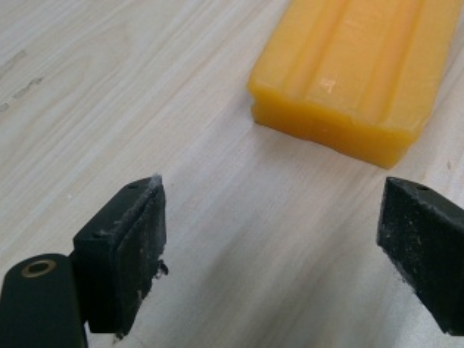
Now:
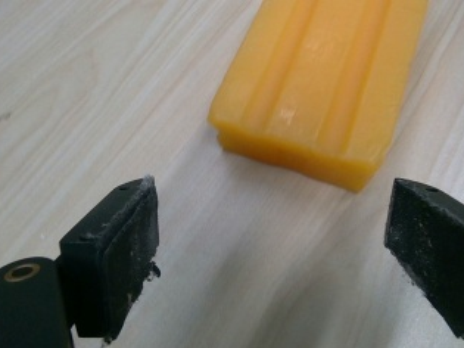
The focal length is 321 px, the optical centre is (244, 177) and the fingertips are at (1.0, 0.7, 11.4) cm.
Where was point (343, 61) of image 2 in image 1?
[384, 37]
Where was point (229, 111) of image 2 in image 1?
[269, 77]
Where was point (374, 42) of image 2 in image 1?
[414, 20]
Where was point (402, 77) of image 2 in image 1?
[443, 53]
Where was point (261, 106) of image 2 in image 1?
[301, 75]
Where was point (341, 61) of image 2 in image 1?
[381, 36]
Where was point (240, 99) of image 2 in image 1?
[281, 67]
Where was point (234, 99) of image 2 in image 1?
[275, 67]
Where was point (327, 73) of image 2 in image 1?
[367, 47]
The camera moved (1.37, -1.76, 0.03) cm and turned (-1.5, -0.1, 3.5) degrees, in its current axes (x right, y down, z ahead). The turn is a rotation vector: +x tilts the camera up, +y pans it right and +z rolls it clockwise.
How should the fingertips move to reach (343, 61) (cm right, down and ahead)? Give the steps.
Match in image 1: (384, 37)
Lens distortion: small
With the camera's turn undone = (384, 37) rotated by (1.5, 0.1, -3.5) degrees = (377, 18)
Parallax in y = 18 − 61 = -43 px
Pixels from centre = 18 − 177 = -159 px
Depth = (focal length × move down − pixels from centre × move ahead) ÷ parallax = (321 × (-1.76) − (-159) × 0.03) ÷ (-43) = (-564.96 − (-4.77)) ÷ (-43) = -560.19 ÷ (-43) = 13.0 cm
Right of the camera = (x − centre x) × depth ÷ focal length = (343 − 244) × 13.0 ÷ 321 = 4.0 cm
Down from the camera = (y − centre y) × depth ÷ focal length = (61 − 177) × 13.0 ÷ 321 = -4.7 cm
Offset = (right, down, depth) − fingertips = (4.0, -4.7, 13.0) − (1.0, 0.7, 11.4) = (3.0, -5.4, 1.6) cm
Between the fingers? no
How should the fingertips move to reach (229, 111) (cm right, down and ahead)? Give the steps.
Match in image 1: (269, 77)
Lens distortion: small
With the camera's turn undone = (269, 77) rotated by (1.5, 0.1, -3.5) degrees = (263, 66)
Parallax in y = 66 − 111 = -45 px
Pixels from centre = 66 − 177 = -111 px
Depth = (focal length × move down − pixels from centre × move ahead) ÷ parallax = (321 × (-1.76) − (-111) × 0.03) ÷ (-45) = (-564.96 − (-3.33)) ÷ (-45) = -561.63 ÷ (-45) = 12.5 cm
Right of the camera = (x − centre x) × depth ÷ focal length = (229 − 244) × 12.5 ÷ 321 = -0.6 cm
Down from the camera = (y − centre y) × depth ÷ focal length = (111 − 177) × 12.5 ÷ 321 = -2.6 cm
Offset = (right, down, depth) − fingertips = (-0.6, -2.6, 12.5) − (1.0, 0.7, 11.4) = (-1.6, -3.3, 1.1) cm
Between the fingers? no
